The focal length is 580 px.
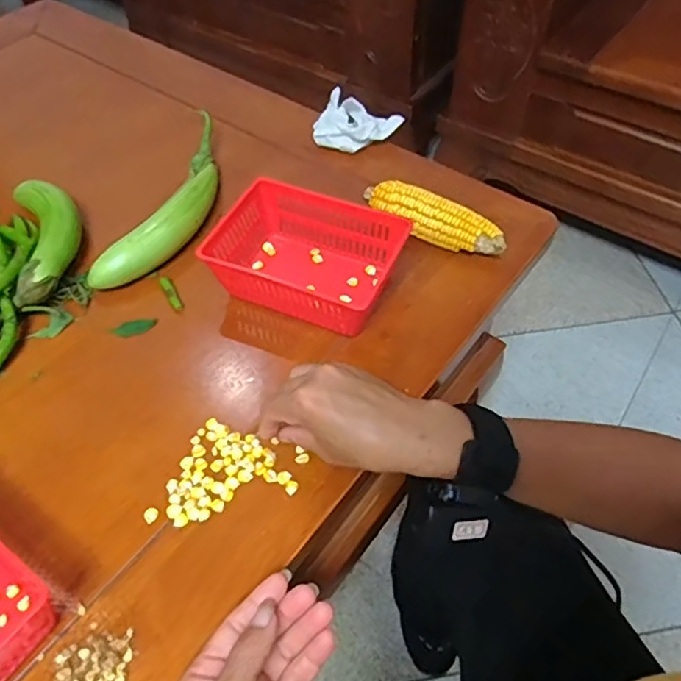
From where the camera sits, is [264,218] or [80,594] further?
[264,218]

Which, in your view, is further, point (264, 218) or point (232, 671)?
point (264, 218)

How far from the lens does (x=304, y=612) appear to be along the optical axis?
0.354 meters

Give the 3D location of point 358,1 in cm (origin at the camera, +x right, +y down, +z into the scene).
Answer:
(3.7, -70.1, 120.9)

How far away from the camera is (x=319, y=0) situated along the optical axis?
1.265m

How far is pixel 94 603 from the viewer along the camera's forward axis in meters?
0.378

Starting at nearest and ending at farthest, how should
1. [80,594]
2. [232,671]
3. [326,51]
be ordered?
[232,671] → [80,594] → [326,51]

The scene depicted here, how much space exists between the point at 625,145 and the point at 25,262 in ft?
3.442

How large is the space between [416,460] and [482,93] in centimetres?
103.4

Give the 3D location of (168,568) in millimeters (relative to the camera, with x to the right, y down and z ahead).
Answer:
(-115, 152, 390)

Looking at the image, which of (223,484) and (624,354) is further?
(624,354)

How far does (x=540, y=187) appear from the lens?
126.7cm

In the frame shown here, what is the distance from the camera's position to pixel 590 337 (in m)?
1.183

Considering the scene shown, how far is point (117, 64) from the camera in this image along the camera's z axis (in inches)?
29.71

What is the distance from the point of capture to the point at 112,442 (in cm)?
45.1

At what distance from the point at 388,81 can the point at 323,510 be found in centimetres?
110.4

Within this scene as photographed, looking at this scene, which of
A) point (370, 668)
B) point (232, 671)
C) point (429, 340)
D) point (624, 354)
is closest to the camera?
point (232, 671)

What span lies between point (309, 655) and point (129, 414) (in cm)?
23.1

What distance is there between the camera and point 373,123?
0.663 metres

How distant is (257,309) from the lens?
521 mm

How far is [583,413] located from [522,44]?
0.686 metres

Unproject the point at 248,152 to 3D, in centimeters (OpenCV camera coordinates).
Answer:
(-10.5, -21.4, 66.6)

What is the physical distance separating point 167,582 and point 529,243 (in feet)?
1.433
